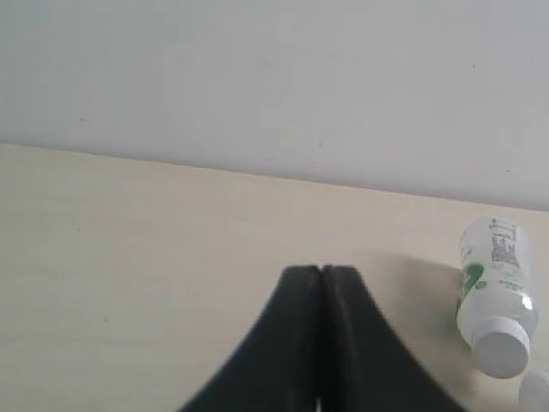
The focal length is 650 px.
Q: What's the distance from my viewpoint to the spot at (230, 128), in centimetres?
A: 70.7 cm.
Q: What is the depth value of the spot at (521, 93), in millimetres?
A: 724 mm.
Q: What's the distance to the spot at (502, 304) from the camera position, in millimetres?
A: 463 mm.
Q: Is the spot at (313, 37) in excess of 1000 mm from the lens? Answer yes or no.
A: No.
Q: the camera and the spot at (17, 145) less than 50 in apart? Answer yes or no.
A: Yes.
